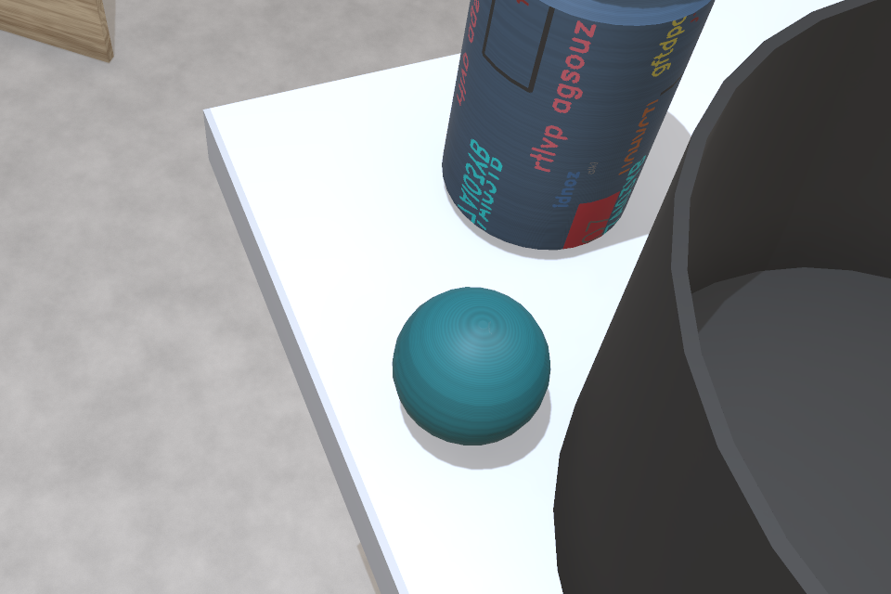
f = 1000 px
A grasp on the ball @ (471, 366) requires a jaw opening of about 4 cm.
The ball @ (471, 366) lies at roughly 25 cm from the camera.
